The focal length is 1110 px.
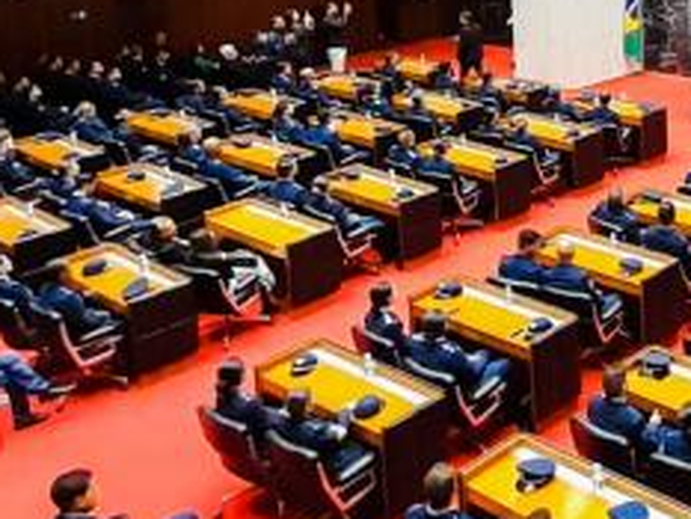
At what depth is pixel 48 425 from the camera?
987cm

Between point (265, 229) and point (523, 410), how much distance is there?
405 cm

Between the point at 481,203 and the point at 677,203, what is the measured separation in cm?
272

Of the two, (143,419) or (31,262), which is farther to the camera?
(31,262)

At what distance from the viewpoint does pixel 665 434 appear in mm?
6822

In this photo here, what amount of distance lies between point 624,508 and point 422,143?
880 cm

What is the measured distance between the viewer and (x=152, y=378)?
1040 centimetres

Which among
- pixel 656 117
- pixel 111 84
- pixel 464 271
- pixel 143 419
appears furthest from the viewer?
pixel 111 84

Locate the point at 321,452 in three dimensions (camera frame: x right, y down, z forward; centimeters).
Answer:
(-12, 122, 744)

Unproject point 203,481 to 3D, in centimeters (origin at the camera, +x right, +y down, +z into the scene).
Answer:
(-100, 161, 871)

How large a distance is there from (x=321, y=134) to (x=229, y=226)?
2988mm

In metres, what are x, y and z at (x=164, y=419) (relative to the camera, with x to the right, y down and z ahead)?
(-1.43, 1.28, 9.71)

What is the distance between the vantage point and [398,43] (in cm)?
2454

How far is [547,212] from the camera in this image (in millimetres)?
13478

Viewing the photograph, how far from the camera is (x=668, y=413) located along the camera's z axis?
23.9 ft

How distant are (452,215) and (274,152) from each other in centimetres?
256

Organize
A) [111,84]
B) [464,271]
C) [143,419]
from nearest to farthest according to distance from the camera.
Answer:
[143,419]
[464,271]
[111,84]

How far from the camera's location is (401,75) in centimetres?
1812

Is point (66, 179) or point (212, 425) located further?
point (66, 179)

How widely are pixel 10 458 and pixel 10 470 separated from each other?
195 mm

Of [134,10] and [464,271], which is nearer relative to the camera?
[464,271]

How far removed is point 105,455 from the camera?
9280 millimetres

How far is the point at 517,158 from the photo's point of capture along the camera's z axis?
1319 centimetres
